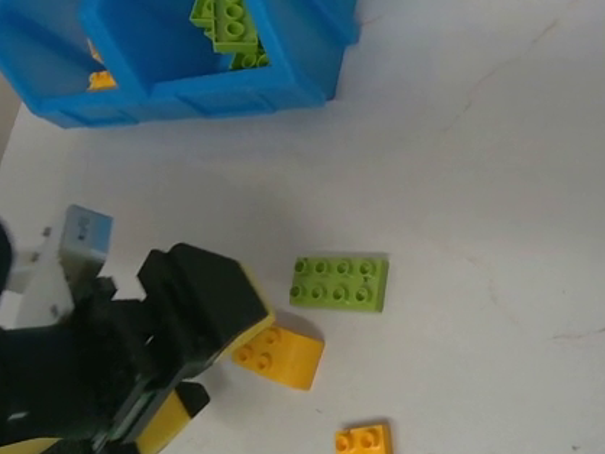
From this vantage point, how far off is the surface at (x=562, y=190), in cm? It's about 29.2 centimeters away.
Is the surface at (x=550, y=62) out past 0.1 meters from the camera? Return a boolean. true
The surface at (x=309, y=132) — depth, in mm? Estimated at 412 millimeters.
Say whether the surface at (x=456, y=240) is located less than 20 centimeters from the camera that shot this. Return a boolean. false
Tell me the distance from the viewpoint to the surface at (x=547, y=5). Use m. Its depth is about 0.332 meters.
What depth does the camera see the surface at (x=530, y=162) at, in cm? 30.8 centimeters, roughly.
